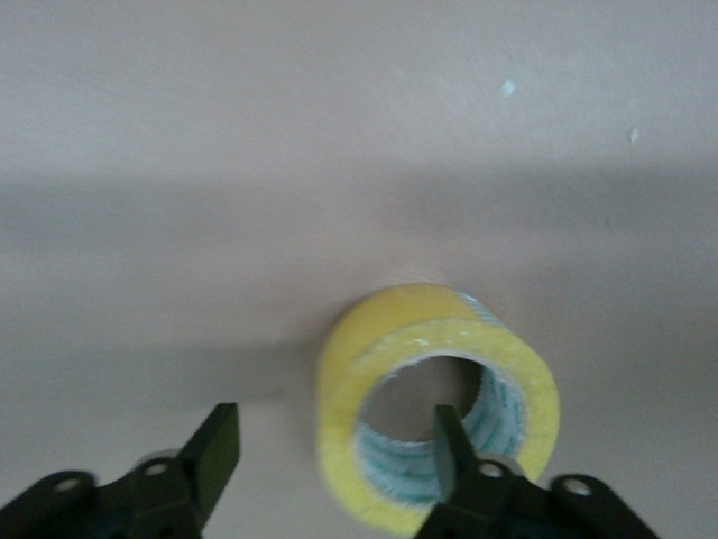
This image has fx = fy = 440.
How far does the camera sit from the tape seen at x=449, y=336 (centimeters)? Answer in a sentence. From the lens, the tape seen at x=449, y=336 is about 17.1 cm away.
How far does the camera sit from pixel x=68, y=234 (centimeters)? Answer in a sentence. From the lens, pixel x=68, y=234 is about 19.8 cm away.
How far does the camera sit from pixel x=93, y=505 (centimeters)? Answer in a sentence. From the lens, pixel x=93, y=505 is about 10.2 cm away.
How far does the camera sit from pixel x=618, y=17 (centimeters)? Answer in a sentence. From the lens, pixel x=618, y=17 is about 19.7 cm away.
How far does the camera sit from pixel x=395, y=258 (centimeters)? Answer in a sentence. From the lens, pixel x=395, y=258 is about 21.7 cm away.
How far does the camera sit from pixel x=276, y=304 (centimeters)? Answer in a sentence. From the lens, pixel x=276, y=304 is about 21.7 cm away.
